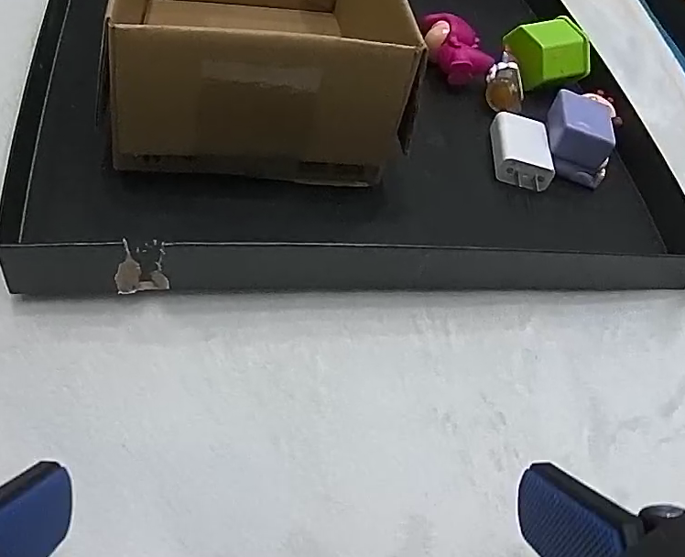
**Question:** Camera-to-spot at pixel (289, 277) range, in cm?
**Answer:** about 33.6 centimetres

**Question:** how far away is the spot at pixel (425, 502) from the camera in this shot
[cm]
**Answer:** about 29.7 centimetres

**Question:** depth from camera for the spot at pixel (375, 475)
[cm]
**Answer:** about 30.1 centimetres

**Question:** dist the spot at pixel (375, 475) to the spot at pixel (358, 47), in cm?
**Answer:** about 19.6 centimetres

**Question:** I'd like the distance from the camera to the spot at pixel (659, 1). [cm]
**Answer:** about 67.8 centimetres

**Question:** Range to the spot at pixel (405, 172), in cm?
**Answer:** about 40.6 centimetres

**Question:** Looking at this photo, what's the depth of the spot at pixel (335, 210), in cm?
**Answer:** about 37.4 centimetres

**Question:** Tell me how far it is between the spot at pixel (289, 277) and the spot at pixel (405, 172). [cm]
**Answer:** about 11.4 centimetres

